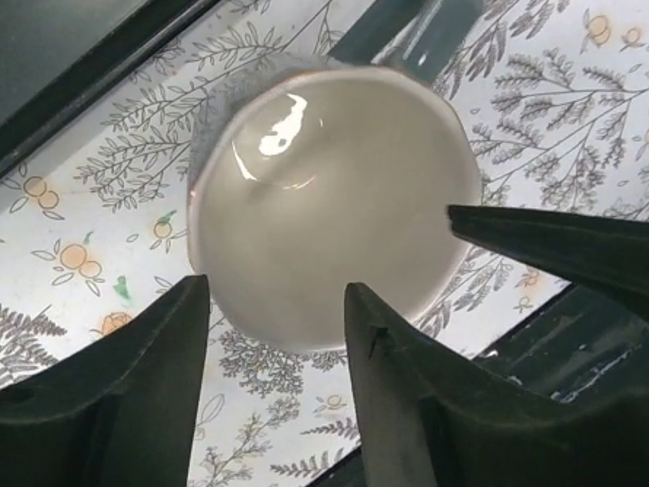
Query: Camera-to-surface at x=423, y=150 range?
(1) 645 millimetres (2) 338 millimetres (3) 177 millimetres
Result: 3
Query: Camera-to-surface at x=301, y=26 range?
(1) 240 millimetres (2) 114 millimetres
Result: 1
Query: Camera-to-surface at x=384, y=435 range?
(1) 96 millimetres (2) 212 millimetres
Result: 1
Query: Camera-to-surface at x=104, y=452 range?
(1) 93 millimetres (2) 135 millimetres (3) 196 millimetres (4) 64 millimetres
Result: 4
